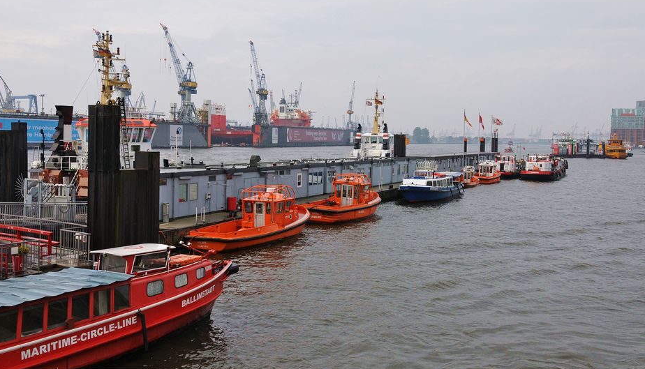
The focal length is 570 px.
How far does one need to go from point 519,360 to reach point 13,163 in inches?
917

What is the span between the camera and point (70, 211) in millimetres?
24184

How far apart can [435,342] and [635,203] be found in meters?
45.2

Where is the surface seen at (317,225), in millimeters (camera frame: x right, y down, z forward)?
(-288, 2630, 36469)

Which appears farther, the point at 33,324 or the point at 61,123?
the point at 61,123

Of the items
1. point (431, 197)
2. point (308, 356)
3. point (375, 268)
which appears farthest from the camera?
point (431, 197)

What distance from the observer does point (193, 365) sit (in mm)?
15124

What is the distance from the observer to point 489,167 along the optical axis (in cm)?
7386

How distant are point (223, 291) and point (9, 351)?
9.35m

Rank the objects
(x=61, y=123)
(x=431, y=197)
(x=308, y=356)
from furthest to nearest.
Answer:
(x=431, y=197)
(x=61, y=123)
(x=308, y=356)

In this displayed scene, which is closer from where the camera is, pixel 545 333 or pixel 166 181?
pixel 545 333

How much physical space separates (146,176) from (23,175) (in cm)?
1054

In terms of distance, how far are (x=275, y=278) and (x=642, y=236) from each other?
990 inches

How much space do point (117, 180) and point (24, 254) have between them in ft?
14.1

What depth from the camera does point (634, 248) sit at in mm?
31522

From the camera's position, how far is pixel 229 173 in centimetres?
3441

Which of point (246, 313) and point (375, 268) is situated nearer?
point (246, 313)

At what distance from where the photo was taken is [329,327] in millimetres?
17978

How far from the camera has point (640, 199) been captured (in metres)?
56.8

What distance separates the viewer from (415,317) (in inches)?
754

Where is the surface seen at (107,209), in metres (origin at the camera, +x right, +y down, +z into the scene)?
(-7.16, 0.84, 19.12)

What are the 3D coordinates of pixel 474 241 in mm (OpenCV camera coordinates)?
(8651, 3261, 32433)

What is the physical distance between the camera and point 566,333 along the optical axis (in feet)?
58.7
